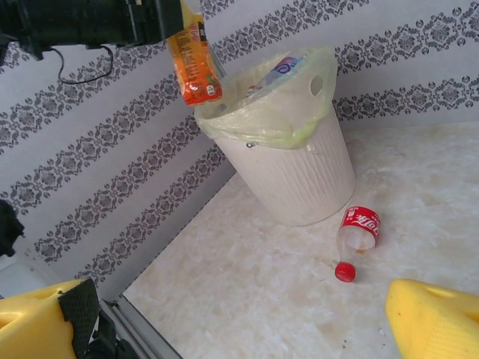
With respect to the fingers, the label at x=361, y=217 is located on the right.
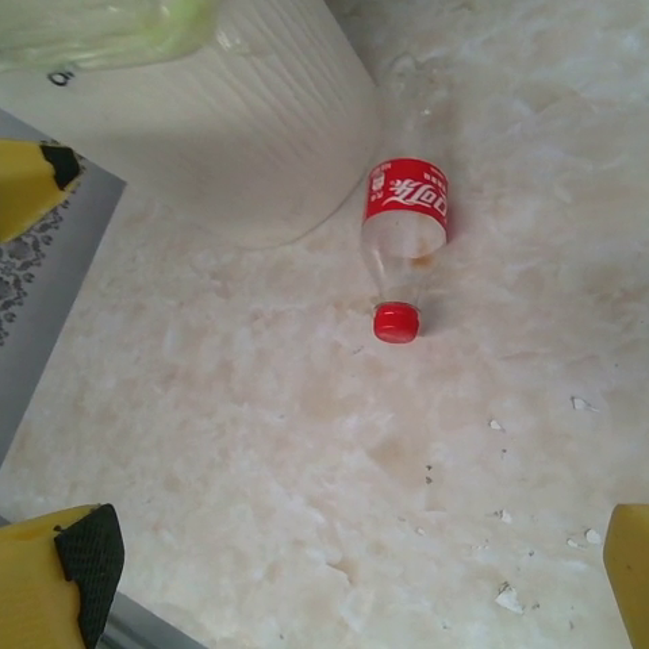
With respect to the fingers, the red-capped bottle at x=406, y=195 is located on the right.
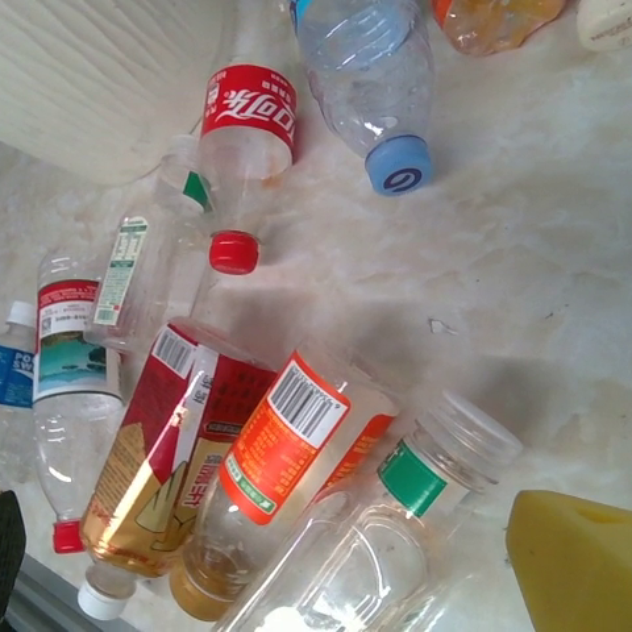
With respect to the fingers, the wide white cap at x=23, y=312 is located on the left.
